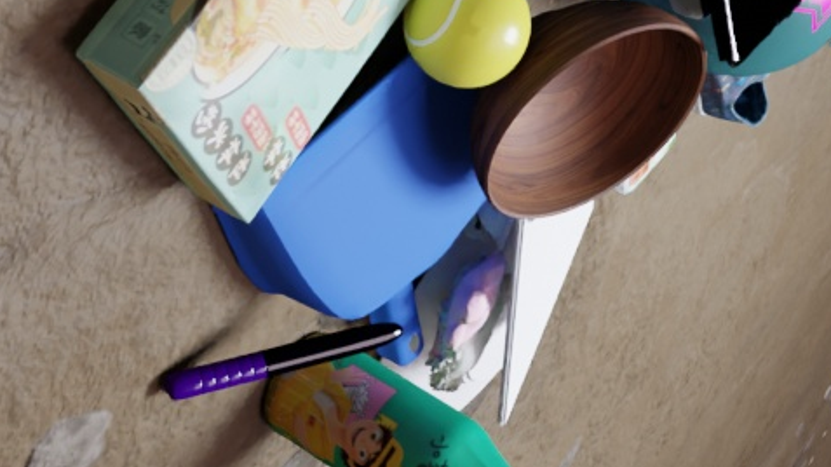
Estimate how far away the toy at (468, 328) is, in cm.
102.8
